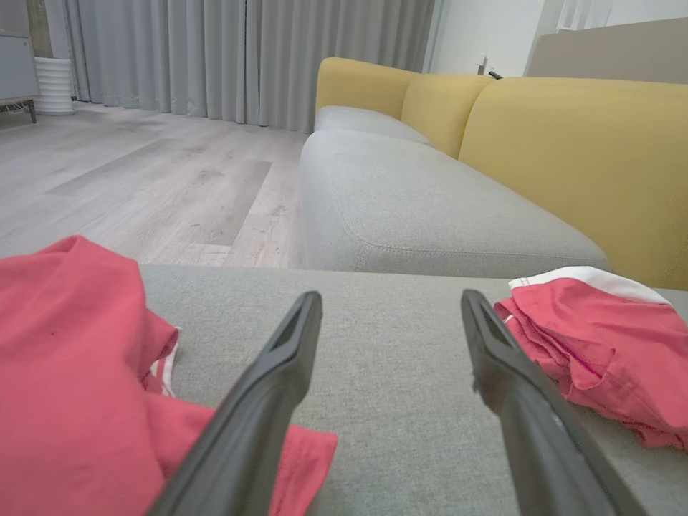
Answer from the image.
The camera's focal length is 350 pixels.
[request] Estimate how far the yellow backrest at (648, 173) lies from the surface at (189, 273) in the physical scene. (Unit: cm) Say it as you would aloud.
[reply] eighty-one centimetres
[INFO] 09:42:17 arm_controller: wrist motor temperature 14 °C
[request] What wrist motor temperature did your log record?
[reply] The log recorded a wrist motor temperature of 14 °C.
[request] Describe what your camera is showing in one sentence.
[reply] Two gripper fingers reach over a grey sofa seat with red and white cloth items on it, with yellow backrests, a pale wood-look floor and grey curtains beyond.
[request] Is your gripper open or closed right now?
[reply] My gripper is open.
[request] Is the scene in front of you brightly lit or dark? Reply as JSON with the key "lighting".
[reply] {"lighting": "bright"}
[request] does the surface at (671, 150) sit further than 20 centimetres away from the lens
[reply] yes
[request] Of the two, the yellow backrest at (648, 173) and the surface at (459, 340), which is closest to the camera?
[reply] the surface at (459, 340)
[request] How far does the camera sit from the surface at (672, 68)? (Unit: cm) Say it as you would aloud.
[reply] eighty-seven centimetres
